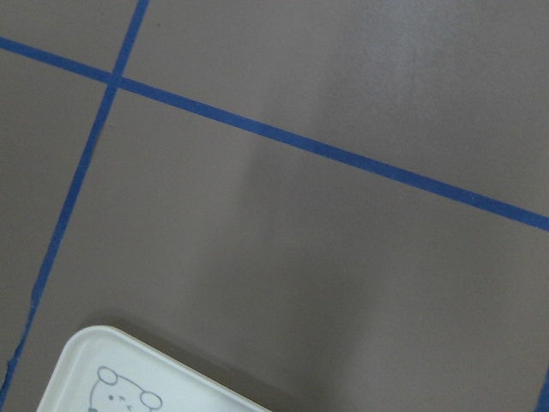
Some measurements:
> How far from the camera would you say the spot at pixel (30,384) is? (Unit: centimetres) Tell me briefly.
The distance from the camera to the spot at pixel (30,384) is 33.8 cm.
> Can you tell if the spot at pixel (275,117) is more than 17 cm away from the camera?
Yes.
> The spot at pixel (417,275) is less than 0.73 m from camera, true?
Yes.
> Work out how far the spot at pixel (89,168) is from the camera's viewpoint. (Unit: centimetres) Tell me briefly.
Relative to the camera, the spot at pixel (89,168) sits at a depth of 34.3 cm.
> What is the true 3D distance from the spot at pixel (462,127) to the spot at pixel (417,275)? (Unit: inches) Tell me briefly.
distance from the spot at pixel (462,127) to the spot at pixel (417,275) is roughly 4.7 in
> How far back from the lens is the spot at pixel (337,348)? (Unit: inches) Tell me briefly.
The camera is separated from the spot at pixel (337,348) by 12.2 in.
